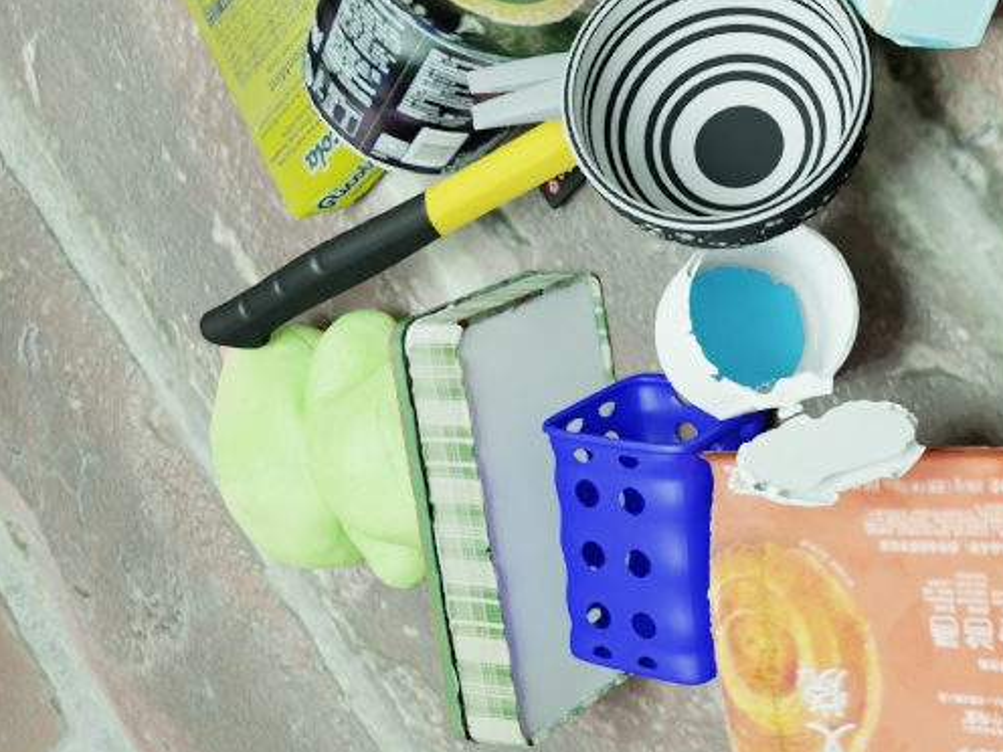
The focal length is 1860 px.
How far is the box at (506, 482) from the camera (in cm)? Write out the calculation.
Edge pixels: (506, 280), (518, 747)
True span ≈ 22.2 cm
Span in the image = √((518 − 506)² + (747 − 280)²) = 467 px
Depth = focal length × true span / span in the image = 1860 × 22.2 / 467 = 88.4 cm
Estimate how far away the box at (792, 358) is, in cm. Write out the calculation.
Edge pixels: (725, 250), (835, 503)
True span ≈ 11.2 cm
Span in the image = √((835 − 725)² + (503 − 250)²) = 276 px
Depth = focal length × true span / span in the image = 1860 × 11.2 / 276 = 75.5 cm
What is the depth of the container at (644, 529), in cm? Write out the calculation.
Edge pixels: (658, 373), (658, 681)
True span ≈ 14.1 cm
Span in the image = 681 − 373 = 308 px
Depth = focal length × true span / span in the image = 1860 × 14.1 / 308 = 85.1 cm
